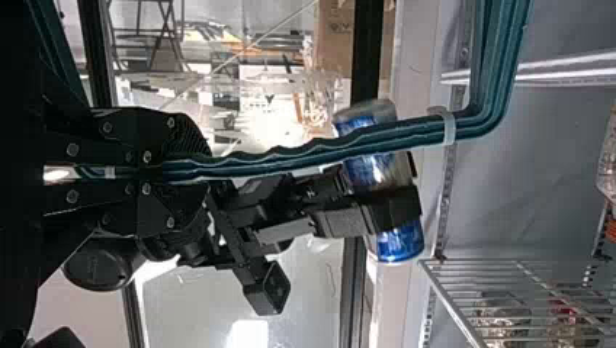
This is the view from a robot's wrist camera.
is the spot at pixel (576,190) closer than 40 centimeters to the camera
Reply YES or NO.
NO
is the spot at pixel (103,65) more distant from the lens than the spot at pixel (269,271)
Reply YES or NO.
YES
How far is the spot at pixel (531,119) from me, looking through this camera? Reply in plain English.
The estimated depth of the spot at pixel (531,119) from the camera is 47.1 centimeters.
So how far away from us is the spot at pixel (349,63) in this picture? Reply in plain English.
In this image, the depth of the spot at pixel (349,63) is roughly 49.9 centimeters.
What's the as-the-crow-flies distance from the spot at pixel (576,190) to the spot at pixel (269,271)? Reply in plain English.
The spot at pixel (576,190) and the spot at pixel (269,271) are 50.6 centimeters apart.
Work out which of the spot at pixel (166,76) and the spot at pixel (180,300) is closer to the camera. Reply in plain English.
Of the two, the spot at pixel (166,76) and the spot at pixel (180,300), the one nearest the camera is the spot at pixel (166,76).
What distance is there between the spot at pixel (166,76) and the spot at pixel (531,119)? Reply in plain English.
A straight line from the spot at pixel (166,76) to the spot at pixel (531,119) would be 57.8 centimeters long.
